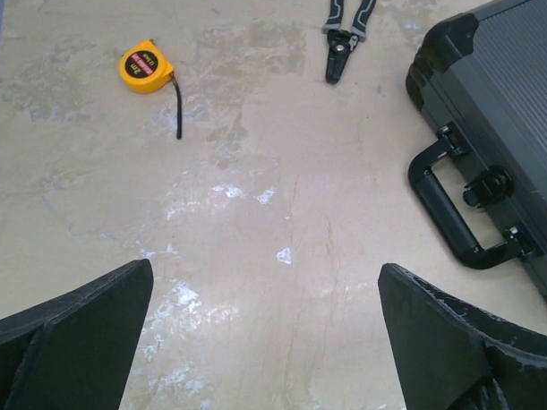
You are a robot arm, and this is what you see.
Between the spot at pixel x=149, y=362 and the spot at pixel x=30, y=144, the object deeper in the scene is the spot at pixel x=30, y=144.
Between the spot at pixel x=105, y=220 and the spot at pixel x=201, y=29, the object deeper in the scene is the spot at pixel x=201, y=29.
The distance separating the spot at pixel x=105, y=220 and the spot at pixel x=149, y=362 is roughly 6.3 inches.
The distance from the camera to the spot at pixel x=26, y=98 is 19.0 inches.
